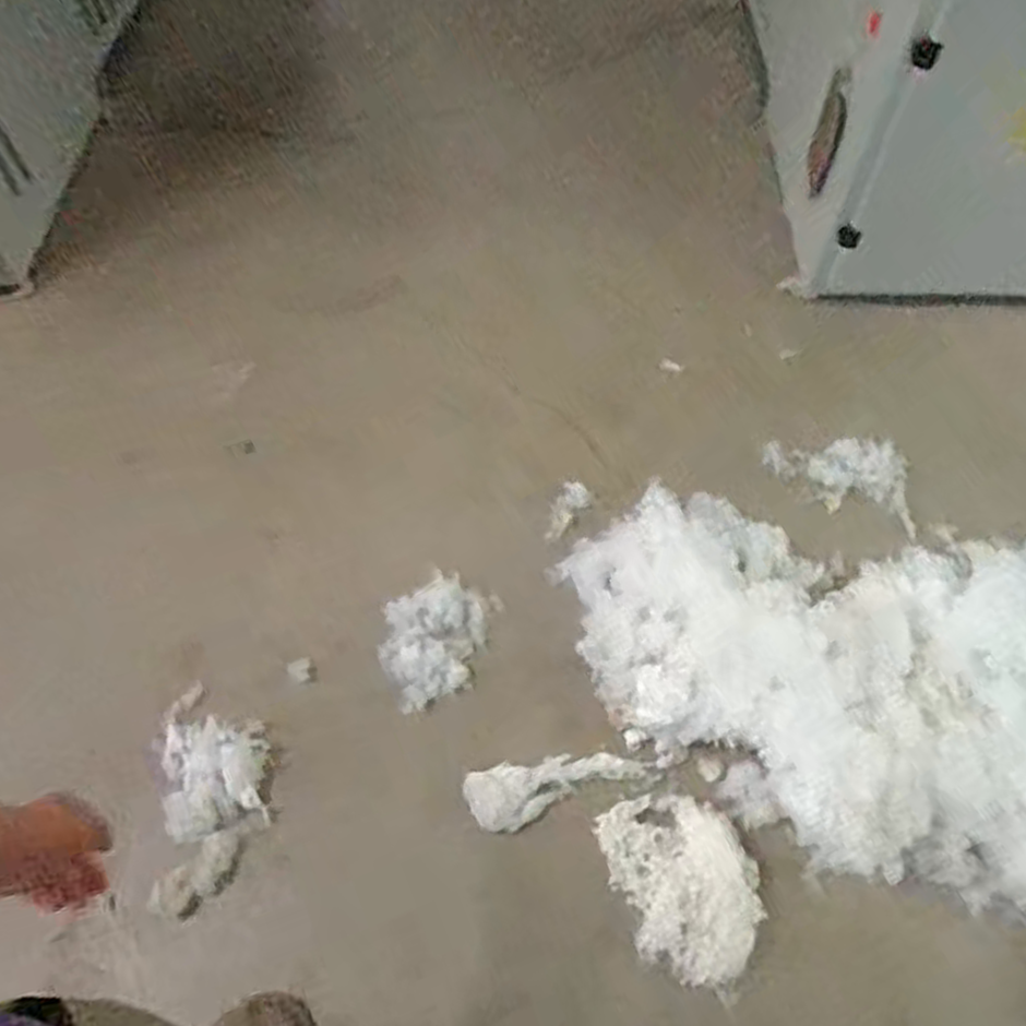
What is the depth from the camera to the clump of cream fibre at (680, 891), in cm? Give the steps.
Opposite edges: (649, 794), (728, 986)
True size across the view ≈ 31.2 cm
Size in the image = √((728 - 649)² + (986 - 794)²) = 208 px
Focal length ≈ 850 px
Distance = focal length · true size / size in the image = 850 · 31.2 / 208 = 127.5 cm
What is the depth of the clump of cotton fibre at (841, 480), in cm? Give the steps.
Opposite edges: (762, 458), (910, 508)
True size across the view ≈ 30.9 cm
Size in the image = √((910 - 762)² + (508 - 458)²) = 156 px
Distance = focal length · true size / size in the image = 850 · 30.9 / 156 = 168.4 cm
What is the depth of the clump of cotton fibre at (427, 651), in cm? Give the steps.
Opposite edges: (434, 573), (434, 703)
True size across the view ≈ 23.0 cm
Size in the image = 703 - 573 = 130 px
Distance = focal length · true size / size in the image = 850 · 23.0 / 130 = 150.4 cm
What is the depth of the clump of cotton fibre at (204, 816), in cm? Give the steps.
Opposite edges: (198, 682), (187, 919)
True size across the view ≈ 38.5 cm
Size in the image = √((198 - 187)² + (919 - 682)²) = 237 px
Distance = focal length · true size / size in the image = 850 · 38.5 / 237 = 138.1 cm
